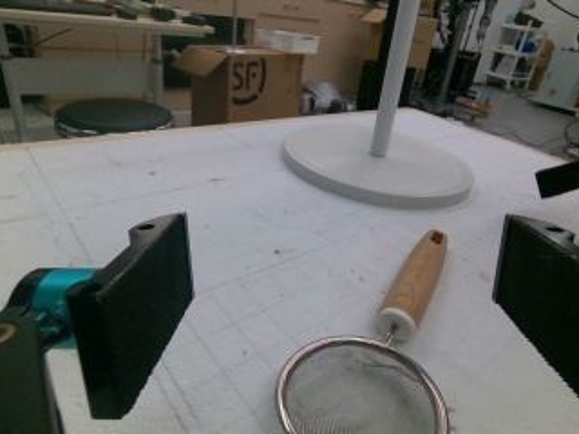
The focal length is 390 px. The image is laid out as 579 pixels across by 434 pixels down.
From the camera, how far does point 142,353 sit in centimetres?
7.7

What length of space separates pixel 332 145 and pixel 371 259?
7.98 inches

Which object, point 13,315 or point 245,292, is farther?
point 245,292

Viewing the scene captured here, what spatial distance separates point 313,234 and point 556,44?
221.73 inches

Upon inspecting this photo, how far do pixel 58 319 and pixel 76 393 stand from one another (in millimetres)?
118

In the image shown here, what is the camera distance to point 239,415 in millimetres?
166

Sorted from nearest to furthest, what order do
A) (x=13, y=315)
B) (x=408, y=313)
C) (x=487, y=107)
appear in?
(x=13, y=315) → (x=408, y=313) → (x=487, y=107)

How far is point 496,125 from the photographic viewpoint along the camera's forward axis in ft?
10.86

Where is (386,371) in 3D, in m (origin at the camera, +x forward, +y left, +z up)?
(0.193, -0.048, -0.077)

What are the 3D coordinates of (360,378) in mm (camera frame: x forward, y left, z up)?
(188, -35, -78)

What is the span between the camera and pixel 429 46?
116.68 inches

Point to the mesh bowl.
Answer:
(360, 387)

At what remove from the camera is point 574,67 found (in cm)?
402.9

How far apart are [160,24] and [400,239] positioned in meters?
1.44

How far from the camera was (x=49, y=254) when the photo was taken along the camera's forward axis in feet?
0.80

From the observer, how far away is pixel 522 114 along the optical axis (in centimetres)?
384.9

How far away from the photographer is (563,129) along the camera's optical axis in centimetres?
352.2

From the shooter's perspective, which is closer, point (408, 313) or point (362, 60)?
point (408, 313)
